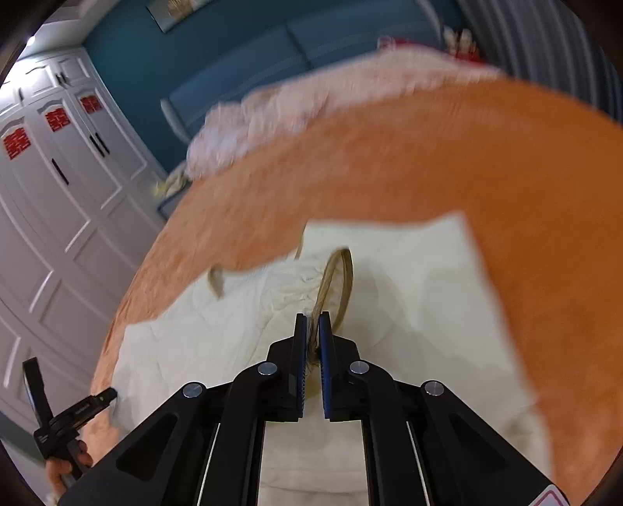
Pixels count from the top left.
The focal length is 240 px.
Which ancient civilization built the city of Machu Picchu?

The Inca built Machu Picchu in the Andes of present-day Peru.

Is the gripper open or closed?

Nearly closed

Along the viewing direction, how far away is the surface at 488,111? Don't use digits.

Forty-two centimetres.

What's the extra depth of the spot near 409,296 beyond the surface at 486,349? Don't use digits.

Five centimetres.

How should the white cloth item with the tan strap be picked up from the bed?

Grip the tan strap firmly and lift slowly so the soft cloth doesn't snag or slip.

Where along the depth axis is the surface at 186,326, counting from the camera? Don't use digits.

Thirty-one centimetres.

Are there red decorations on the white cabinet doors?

Yes, there are red decorations stuck on the upper part of the white doors.

